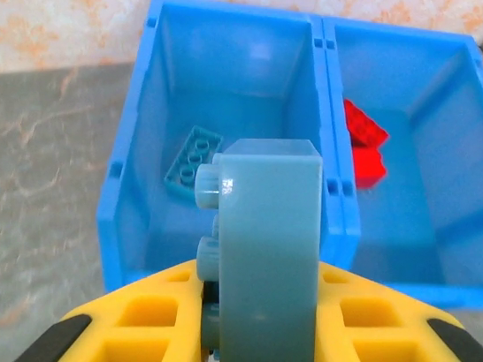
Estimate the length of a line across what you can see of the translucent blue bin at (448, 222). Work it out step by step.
True span: about 24.0 cm
Edge pixels: (421, 31), (452, 306)
Span in pixels = sqrt((452 - 421)^2 + (306 - 31)^2) = 277 px
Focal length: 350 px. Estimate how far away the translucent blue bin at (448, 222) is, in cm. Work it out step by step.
Depth = focal length * true span / span in pixels = 350 * 24.0 / 277 = 30.3 cm
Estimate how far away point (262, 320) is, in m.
0.066
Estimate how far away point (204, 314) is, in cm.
6.9
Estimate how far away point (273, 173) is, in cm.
6.1
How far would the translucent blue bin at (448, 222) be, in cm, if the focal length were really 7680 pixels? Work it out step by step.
Depth = focal length * true span / span in pixels = 7680 * 24.0 / 277 = 665.4 cm
